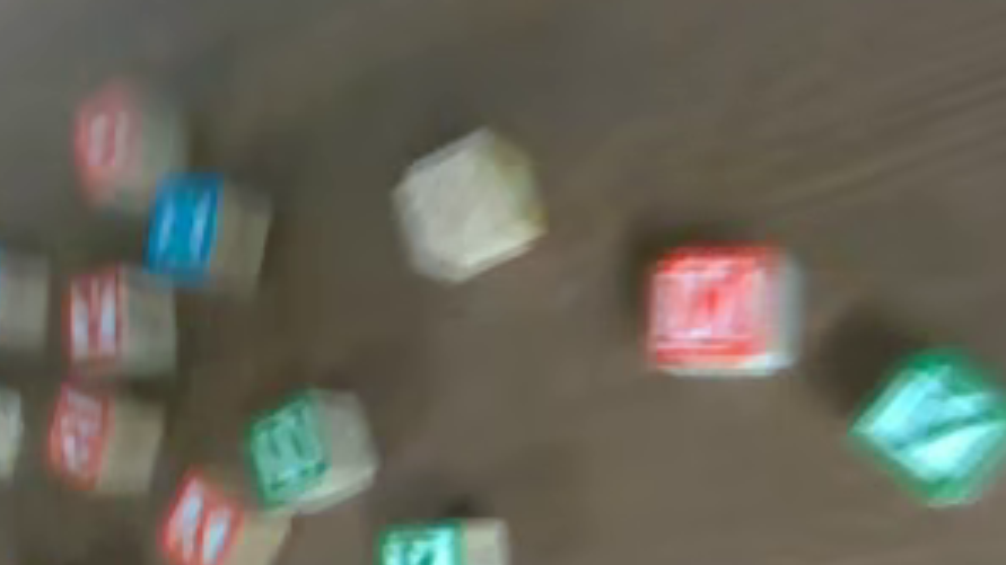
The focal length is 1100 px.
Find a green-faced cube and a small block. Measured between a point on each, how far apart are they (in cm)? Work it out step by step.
Green-faced cube: pixel (950, 427), depth ≈ 27.3 cm
Small block: pixel (465, 194), depth ≈ 34.5 cm
Difference in the image plane ≈ 13.8 cm
Depth difference = 34.5 − 27.3 = 7.2 cm
Straight-line distance = √(difference in the image plane² + depth difference²) = √(13.8² + 7.2²) = 15.6 cm
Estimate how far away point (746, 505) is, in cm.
32.6
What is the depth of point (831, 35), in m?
0.32
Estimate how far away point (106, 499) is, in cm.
45.3
